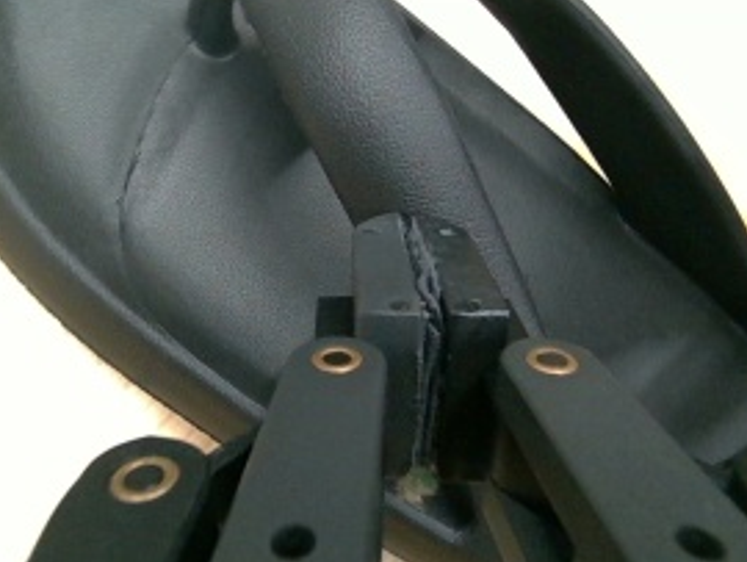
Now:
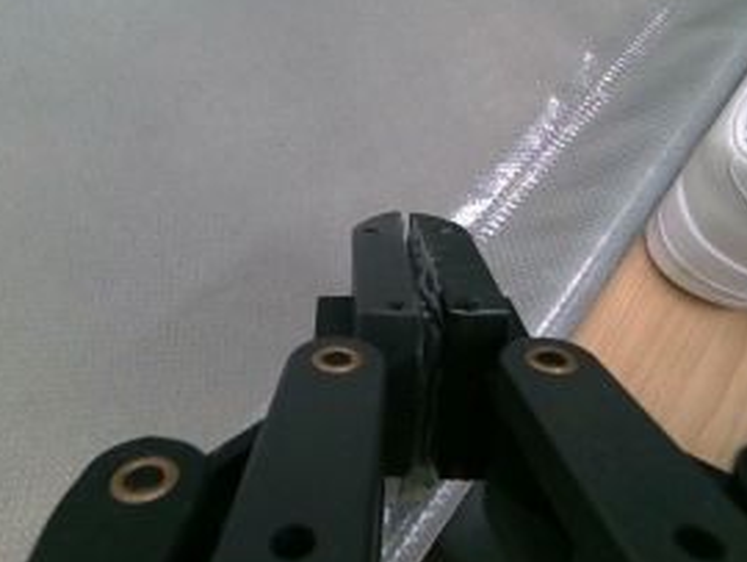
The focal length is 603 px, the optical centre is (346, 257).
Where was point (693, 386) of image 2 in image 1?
out of view
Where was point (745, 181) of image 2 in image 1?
out of view
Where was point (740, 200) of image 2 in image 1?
out of view
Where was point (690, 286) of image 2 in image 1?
out of view
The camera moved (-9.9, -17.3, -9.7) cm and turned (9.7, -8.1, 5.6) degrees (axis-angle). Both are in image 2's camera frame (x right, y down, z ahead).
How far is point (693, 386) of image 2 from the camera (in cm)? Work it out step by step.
In image 1: out of view, so can't triangulate
Depth by eye ≈ 32.6 cm
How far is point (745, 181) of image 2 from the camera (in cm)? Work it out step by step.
In image 1: out of view, so can't triangulate
Depth by eye ≈ 29.4 cm
